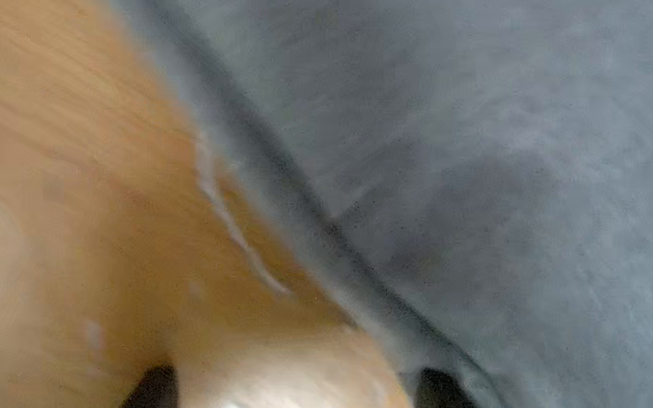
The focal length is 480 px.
Looking at this photo, what's the depth of the laptop bag near (624, 58)? Report lengths in inches. Answer in JSON. Answer: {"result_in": 3.7}
Give me the range from the camera to the spot at pixel (629, 117). Report lengths in inches. Answer in JSON. Answer: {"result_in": 3.9}
The spot at pixel (27, 321) — depth? Report lengths in inches. Answer in JSON. Answer: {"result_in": 3.5}
How much distance lies between the spot at pixel (27, 321) and the laptop bag near (624, 58), point to point? Report lengths in inches. Answer in JSON. Answer: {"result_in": 4.8}
Using depth, how far is the spot at pixel (51, 363) from the spot at pixel (629, 117)? Report lengths in inches. Answer in JSON. Answer: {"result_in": 4.7}
What's the depth to the spot at pixel (634, 100)? Report lengths in inches. Answer in JSON. Answer: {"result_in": 3.8}
Depth estimate for the spot at pixel (95, 27), please. Report lengths in inches. Answer in JSON. Answer: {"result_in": 3.1}
I'm checking: the spot at pixel (278, 370) further than 2 inches from the camera? Answer in JSON. Answer: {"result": true}
